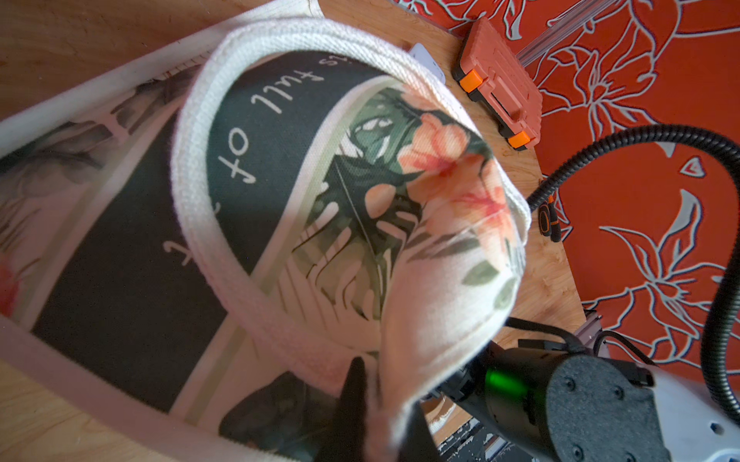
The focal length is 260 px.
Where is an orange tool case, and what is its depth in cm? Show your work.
Pixel: (489, 72)
Edge pixels: (464, 40), (539, 137)
Size in pixels = sqrt((539 - 464)**2 + (137 - 40)**2) = 123 px
Physical size ~ 27.5 cm
Depth = focal length * physical size / size in pixels = 260 * 27.5 / 123 = 58.1 cm
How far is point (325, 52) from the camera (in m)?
0.146
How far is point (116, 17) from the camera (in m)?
0.256
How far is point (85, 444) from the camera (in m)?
0.186
